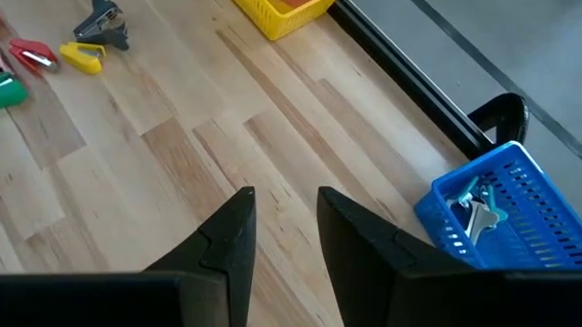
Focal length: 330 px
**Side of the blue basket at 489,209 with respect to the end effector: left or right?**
Right

